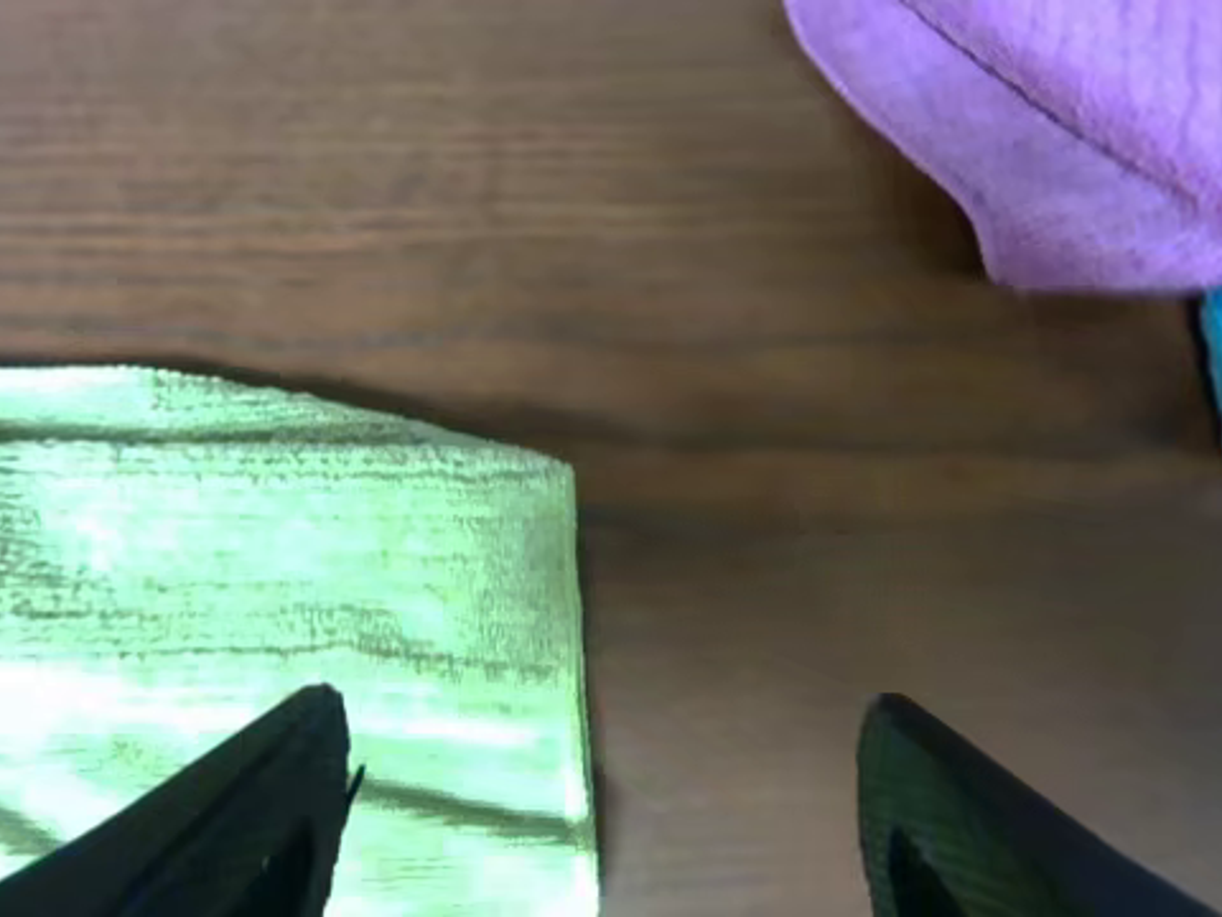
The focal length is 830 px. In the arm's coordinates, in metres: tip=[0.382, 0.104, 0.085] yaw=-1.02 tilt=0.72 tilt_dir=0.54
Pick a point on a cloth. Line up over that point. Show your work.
Cloth: at (115, 548)
Going straight down, the gripper lands at: (595, 730)
Offset right in the image ≈ -0.109 m
Offset up in the image ≈ 0.039 m
Image right, in the arm's axes = (cos(yaw), sin(yaw)) = (cos(-1.02), sin(-1.02)) = (0.523, -0.852)
Image up, in the arm's axes = (-sin(yaw), cos(yaw)) = (0.852, 0.523)
Move = offset right × image right + offset up × image up = -0.109 × (0.523, -0.852) + 0.039 × (0.852, 0.523) = (-0.024, 0.113) m
New position = tip + move = (0.382, 0.104) + (-0.024, 0.113) = (0.358, 0.217) m
Distance to move = √((-0.024)² + 0.113²) = 0.116 m
Lined up to begin with (within 0.02 m)? 0.116 ≥ 0.02, so no
